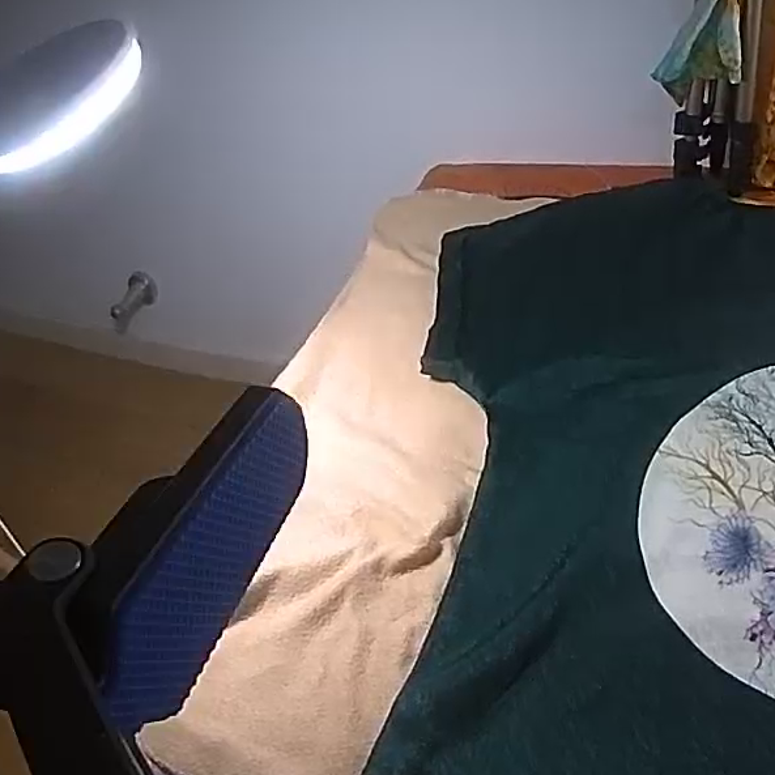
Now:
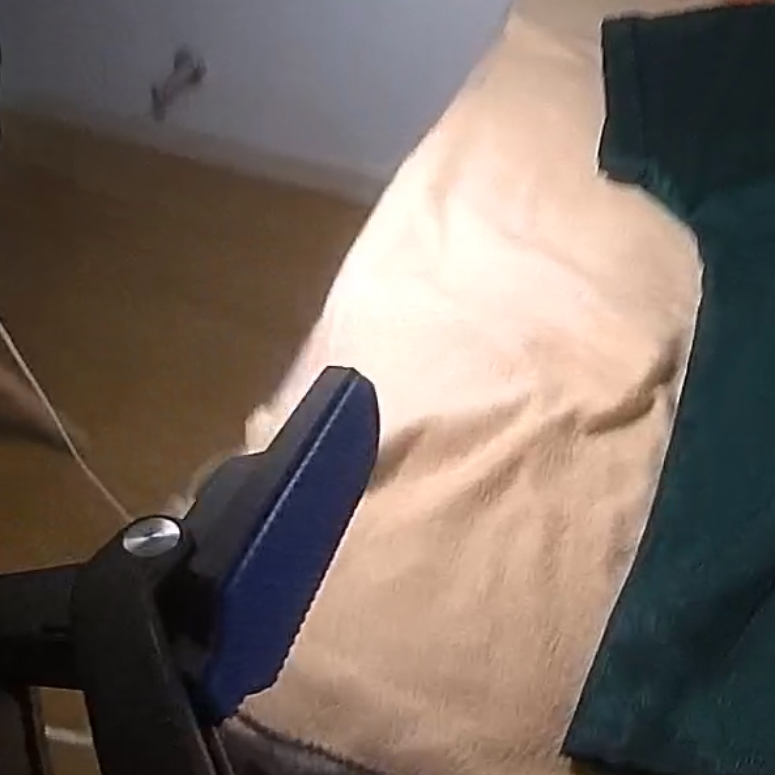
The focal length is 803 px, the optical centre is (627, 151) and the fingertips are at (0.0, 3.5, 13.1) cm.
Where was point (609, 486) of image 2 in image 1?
[406, 609]
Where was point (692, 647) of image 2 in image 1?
[450, 718]
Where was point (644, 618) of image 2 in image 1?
[418, 699]
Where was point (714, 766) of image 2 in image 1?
out of view
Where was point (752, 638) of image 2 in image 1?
[496, 712]
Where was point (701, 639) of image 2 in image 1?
[459, 713]
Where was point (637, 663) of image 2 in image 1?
[409, 728]
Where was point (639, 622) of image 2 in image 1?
[414, 702]
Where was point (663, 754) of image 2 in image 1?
out of view
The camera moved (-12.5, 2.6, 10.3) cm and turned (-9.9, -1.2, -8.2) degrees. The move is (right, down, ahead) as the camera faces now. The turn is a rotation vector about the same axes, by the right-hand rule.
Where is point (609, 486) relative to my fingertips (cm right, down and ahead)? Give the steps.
In image 1: (406, 609)
Lens distortion: too large to triangulate
Estimated depth: about 27.7 cm
Right of the camera: about -0.6 cm
Down from the camera: about 12.3 cm
From the fingertips = (right, down, depth) - fingertips = (-0.6, 12.3, 27.7) - (0.0, 3.5, 13.1) = (-0.6, 8.8, 14.6) cm
Between the fingers? no
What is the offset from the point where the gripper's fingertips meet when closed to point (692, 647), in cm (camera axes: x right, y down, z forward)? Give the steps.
In image 1: (450, 718)
Lens distortion: too large to triangulate
Estimated depth: about 22.3 cm
Right of the camera: about 2.1 cm
Down from the camera: about 16.0 cm
From the fingertips = (right, down, depth) - fingertips = (2.1, 16.0, 22.3) - (0.0, 3.5, 13.1) = (2.1, 12.5, 9.2) cm
Between the fingers? no
